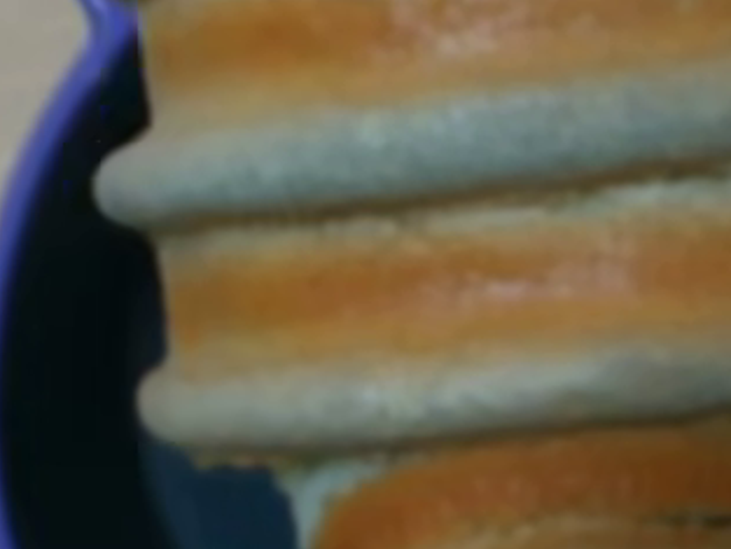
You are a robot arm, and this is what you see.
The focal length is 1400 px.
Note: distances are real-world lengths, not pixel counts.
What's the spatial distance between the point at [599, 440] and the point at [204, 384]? Around 0.024 metres.
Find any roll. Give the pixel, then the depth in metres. [512, 281], 0.079 metres
